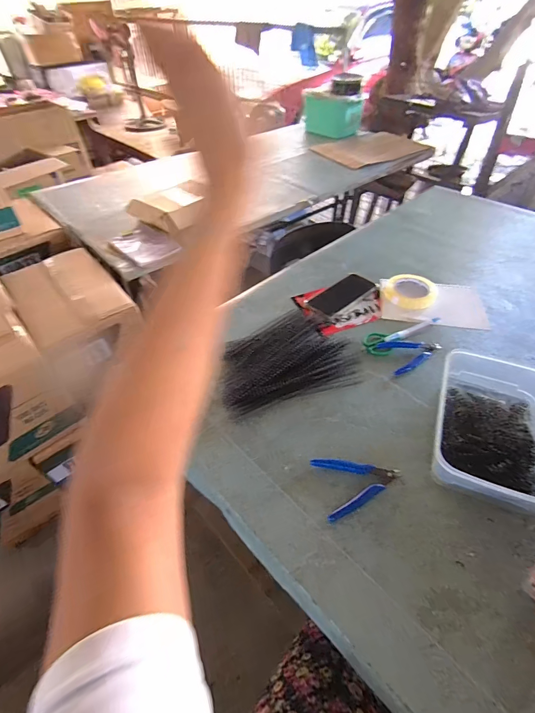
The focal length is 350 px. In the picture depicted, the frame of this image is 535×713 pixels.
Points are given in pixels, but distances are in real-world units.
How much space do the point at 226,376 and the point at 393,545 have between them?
35.6 cm

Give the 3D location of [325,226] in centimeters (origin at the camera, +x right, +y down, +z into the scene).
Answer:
(18.9, -42.3, 113.6)

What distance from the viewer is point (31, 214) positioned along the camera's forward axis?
4.461ft

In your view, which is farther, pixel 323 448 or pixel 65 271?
pixel 65 271

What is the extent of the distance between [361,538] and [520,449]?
0.867ft

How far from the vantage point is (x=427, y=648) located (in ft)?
1.24

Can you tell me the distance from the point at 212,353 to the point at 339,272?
0.68 m

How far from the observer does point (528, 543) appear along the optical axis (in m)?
0.44

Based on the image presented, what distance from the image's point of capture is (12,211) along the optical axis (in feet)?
4.28

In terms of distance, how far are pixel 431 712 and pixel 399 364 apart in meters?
0.46

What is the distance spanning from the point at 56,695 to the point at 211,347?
0.19 meters

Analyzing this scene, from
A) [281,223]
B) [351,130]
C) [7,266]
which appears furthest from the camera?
[351,130]

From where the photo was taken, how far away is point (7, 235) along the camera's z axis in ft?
4.26

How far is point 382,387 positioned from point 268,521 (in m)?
0.30

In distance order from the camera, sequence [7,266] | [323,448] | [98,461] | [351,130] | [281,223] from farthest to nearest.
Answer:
[351,130] > [281,223] > [7,266] > [323,448] > [98,461]

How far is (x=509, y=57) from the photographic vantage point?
1.87 meters

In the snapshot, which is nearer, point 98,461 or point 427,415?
point 98,461

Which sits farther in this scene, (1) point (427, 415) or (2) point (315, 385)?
(2) point (315, 385)

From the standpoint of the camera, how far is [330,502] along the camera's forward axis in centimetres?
47.7

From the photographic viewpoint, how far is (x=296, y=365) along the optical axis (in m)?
0.64

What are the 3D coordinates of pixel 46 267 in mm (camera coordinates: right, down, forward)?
(-729, -293, 1154)

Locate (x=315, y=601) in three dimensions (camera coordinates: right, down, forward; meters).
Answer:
(0.056, 0.285, 0.407)

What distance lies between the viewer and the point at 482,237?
3.343 feet
